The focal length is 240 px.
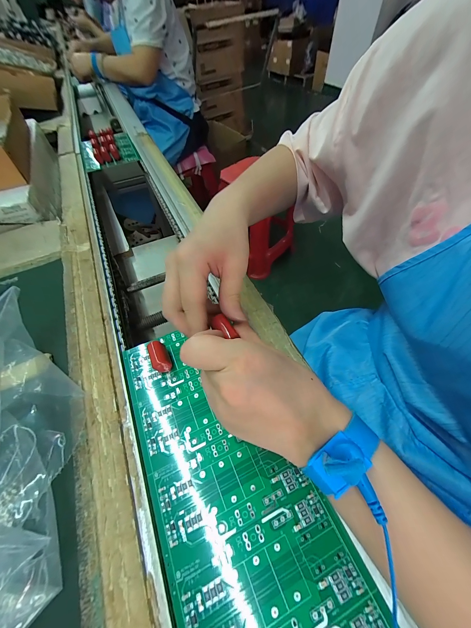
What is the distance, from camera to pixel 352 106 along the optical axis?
0.23 meters

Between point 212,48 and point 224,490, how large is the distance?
2.02m

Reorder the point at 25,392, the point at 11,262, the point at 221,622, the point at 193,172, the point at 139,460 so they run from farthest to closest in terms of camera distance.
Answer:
the point at 193,172
the point at 11,262
the point at 25,392
the point at 139,460
the point at 221,622

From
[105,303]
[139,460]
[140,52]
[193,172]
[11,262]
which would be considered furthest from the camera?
[193,172]

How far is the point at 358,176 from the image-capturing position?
0.845ft

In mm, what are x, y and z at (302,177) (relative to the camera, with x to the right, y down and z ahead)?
(89, -180, 315)

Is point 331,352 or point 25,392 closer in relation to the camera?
point 25,392

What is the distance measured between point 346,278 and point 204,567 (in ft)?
4.20

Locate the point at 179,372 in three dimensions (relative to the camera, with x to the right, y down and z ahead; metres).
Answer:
(-0.059, 0.061, 0.248)

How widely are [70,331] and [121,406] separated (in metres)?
0.11

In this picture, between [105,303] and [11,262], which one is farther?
[11,262]

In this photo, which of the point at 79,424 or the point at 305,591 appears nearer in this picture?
the point at 305,591

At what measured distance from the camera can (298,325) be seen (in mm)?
1170

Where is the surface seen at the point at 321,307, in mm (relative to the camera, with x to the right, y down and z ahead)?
(432, -32, 1207)

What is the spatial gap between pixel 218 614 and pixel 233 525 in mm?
44

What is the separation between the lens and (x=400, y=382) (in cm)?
27.5

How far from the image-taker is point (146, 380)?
0.803 ft

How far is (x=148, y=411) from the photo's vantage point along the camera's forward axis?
0.743 feet

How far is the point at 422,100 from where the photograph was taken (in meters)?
0.18

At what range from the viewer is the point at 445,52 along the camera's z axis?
0.16 m

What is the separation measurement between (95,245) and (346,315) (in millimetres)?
441

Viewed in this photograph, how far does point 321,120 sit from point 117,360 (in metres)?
0.35

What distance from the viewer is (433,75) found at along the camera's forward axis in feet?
0.56
